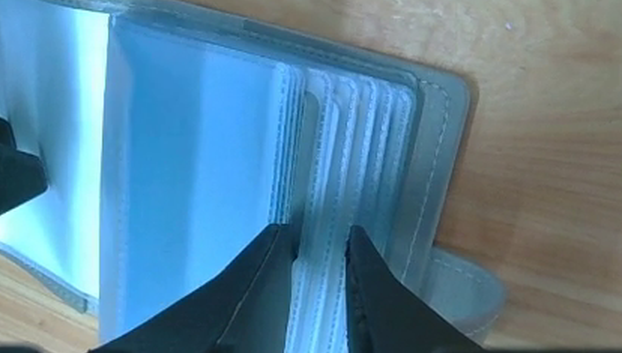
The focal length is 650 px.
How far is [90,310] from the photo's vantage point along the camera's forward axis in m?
0.221

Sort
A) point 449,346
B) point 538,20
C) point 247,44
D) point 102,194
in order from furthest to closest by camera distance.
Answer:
1. point 102,194
2. point 247,44
3. point 538,20
4. point 449,346

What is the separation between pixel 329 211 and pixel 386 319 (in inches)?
2.83

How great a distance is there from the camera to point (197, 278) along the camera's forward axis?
7.33 inches

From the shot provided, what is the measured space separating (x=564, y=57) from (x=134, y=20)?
0.107 meters

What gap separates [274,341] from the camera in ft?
0.419

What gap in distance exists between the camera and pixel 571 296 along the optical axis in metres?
0.142

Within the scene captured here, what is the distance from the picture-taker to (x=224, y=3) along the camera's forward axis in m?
0.161

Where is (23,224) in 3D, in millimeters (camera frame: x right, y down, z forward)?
(-94, 16, 216)

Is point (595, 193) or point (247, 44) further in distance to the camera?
point (247, 44)

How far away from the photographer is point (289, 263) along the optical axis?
15.9 cm

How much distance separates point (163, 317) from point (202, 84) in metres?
0.085

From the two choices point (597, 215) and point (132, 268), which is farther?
point (132, 268)

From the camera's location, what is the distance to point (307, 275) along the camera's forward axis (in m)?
0.170

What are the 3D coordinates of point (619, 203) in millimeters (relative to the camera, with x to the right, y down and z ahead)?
(64, 6, 131)

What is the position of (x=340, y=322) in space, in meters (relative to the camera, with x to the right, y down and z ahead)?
(0.008, 0.039, 0.173)

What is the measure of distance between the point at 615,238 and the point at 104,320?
0.152m

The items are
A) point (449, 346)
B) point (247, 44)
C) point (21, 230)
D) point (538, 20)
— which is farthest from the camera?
point (21, 230)

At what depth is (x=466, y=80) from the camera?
13.8cm

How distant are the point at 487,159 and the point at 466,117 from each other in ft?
0.034

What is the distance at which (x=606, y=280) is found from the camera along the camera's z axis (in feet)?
0.449

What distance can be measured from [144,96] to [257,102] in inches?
1.35
